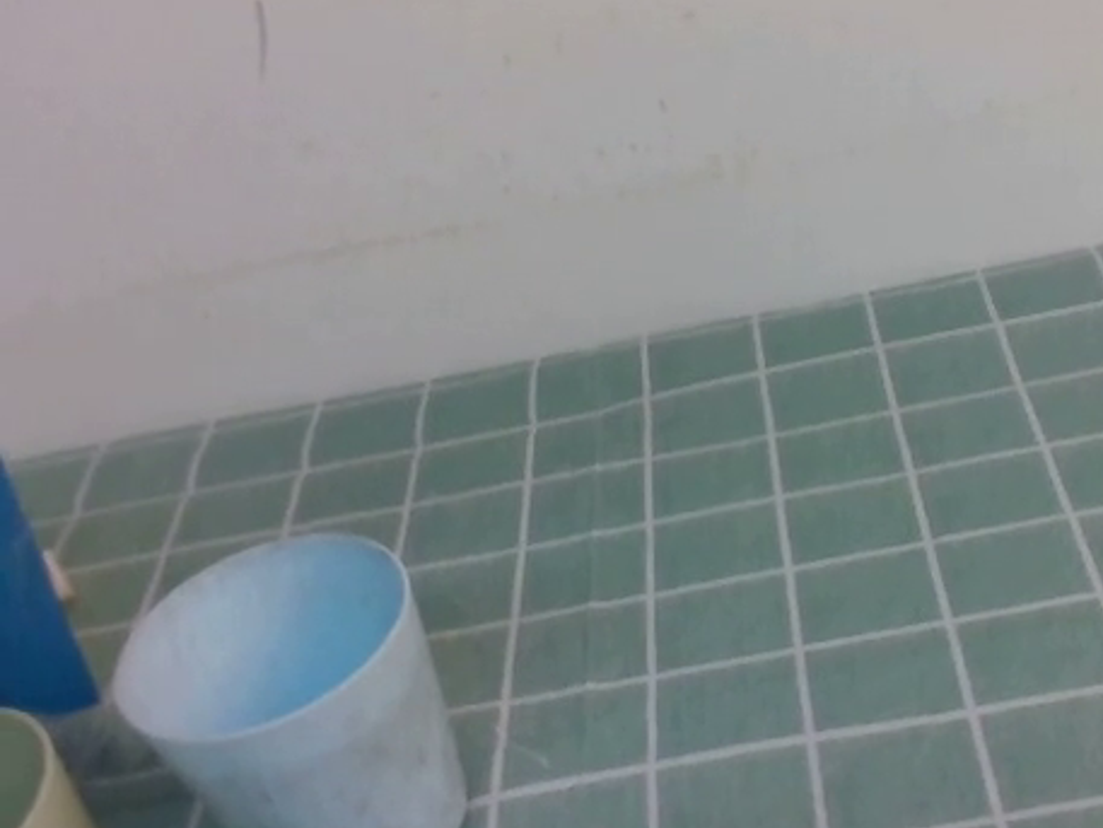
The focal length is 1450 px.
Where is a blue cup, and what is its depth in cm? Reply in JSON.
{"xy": [305, 718], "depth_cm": 34.9}
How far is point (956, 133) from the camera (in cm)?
55.9
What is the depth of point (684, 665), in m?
0.45
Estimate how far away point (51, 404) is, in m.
0.59
